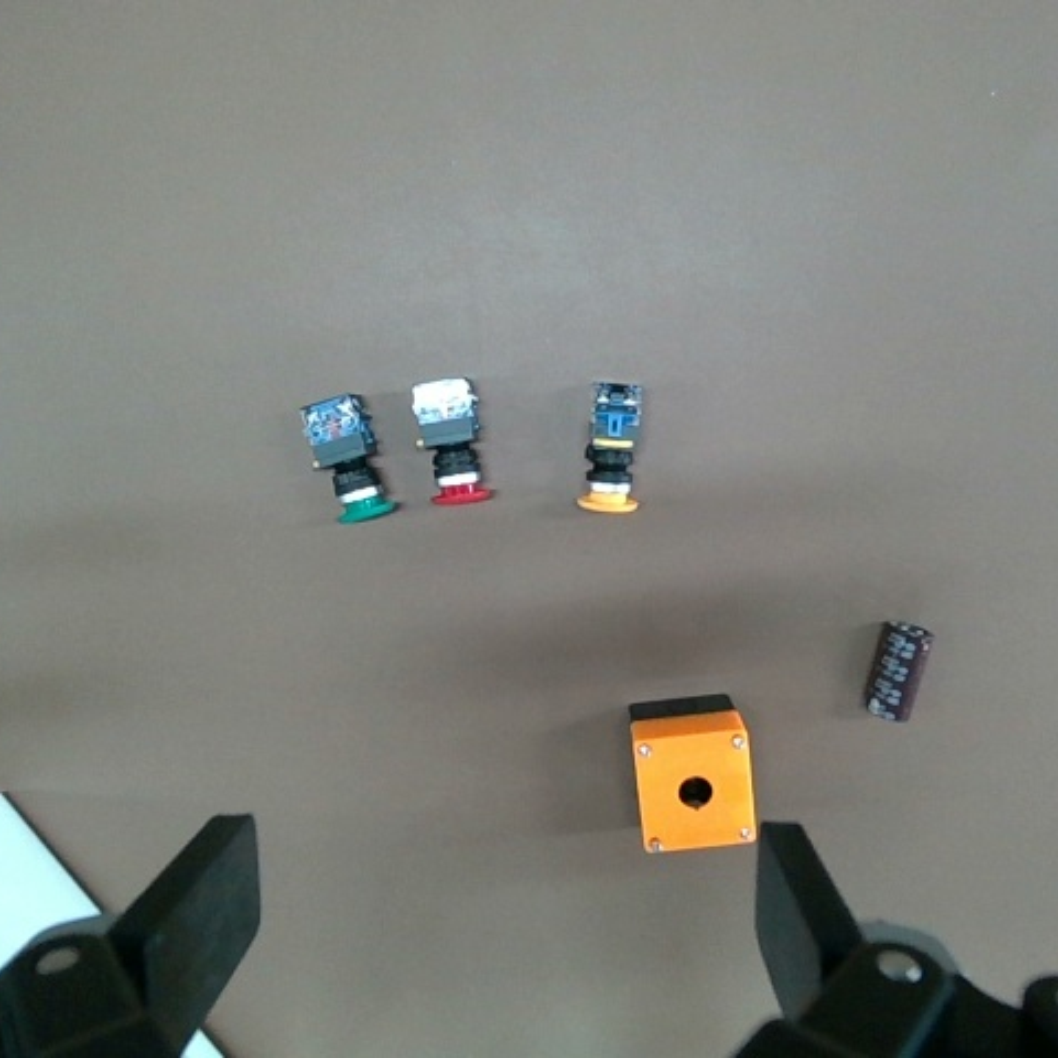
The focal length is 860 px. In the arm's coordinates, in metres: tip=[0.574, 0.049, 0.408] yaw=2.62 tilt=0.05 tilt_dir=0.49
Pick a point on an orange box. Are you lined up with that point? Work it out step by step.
Orange box: pixel (691, 748)
Where the gripper would land: (565, 525)
Gap right in the picture ~ 0.079 m
Gap up in the picture ~ -0.133 m
Picture right, in the arm's axes = (cos(yaw), sin(yaw)) = (cos(2.62), sin(2.62)) = (-0.867, 0.498)
Picture up, in the arm's axes = (-sin(yaw), cos(yaw)) = (-0.498, -0.867)
Move = gap right * picture right + gap up * picture up = 0.079 * (-0.867, 0.498) + (-0.133) * (-0.498, -0.867) = (-0.002, 0.155) m
New position = tip + move = (0.574, 0.049) + (-0.002, 0.155) = (0.572, 0.204) m
Distance to move = sqrt((-0.002)**2 + 0.155**2) = 0.155 m
Lined up (within 0.02 m)? 0.155 >= 0.02, so no
